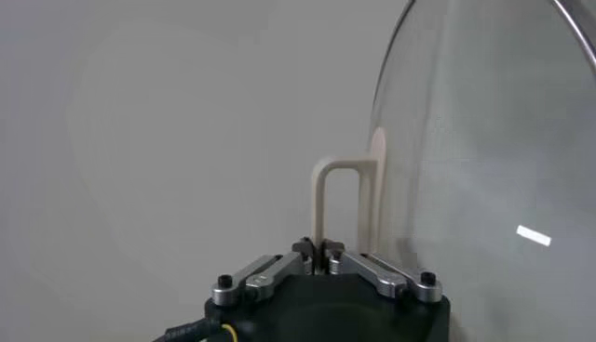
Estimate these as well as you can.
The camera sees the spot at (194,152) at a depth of 22.6 in.
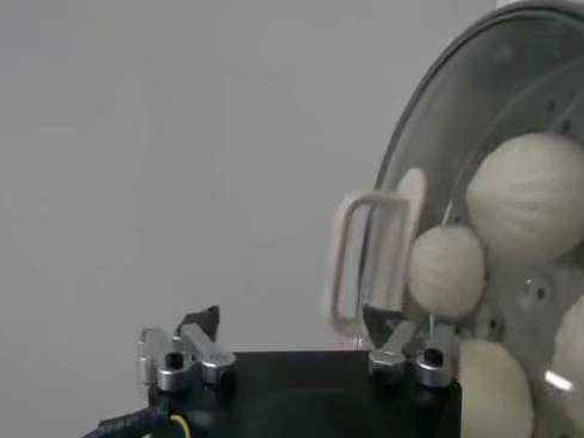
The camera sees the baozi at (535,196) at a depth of 8.7 in.
